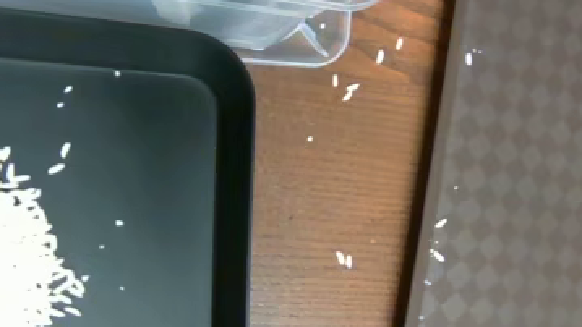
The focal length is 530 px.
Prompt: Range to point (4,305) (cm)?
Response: About 22.0 cm.

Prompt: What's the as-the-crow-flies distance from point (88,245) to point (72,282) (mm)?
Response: About 16 mm.

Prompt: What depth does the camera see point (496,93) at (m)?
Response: About 0.276 m.

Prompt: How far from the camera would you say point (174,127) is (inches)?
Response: About 9.3 in.

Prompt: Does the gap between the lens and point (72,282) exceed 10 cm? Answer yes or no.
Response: Yes.

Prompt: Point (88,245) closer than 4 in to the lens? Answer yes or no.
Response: No.

